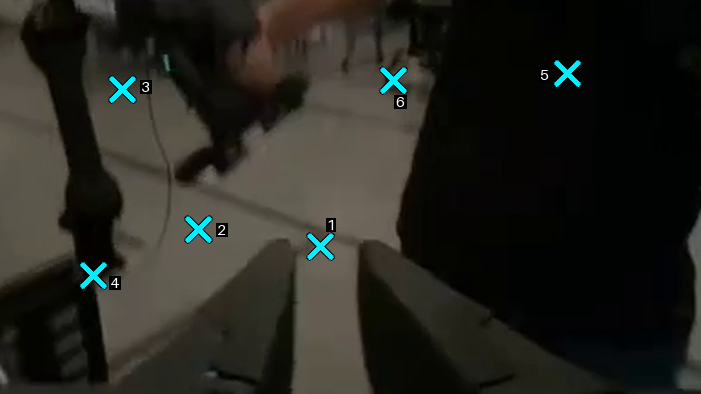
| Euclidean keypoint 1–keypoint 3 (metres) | 3.08 |
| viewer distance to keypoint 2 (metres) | 2.79 |
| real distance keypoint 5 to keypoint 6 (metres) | 4.95 |
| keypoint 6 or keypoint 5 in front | keypoint 5 |
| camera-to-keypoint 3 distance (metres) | 4.89 |
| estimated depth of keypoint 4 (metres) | 0.88 |
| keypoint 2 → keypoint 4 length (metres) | 1.93 |
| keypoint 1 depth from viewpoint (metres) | 2.70 |
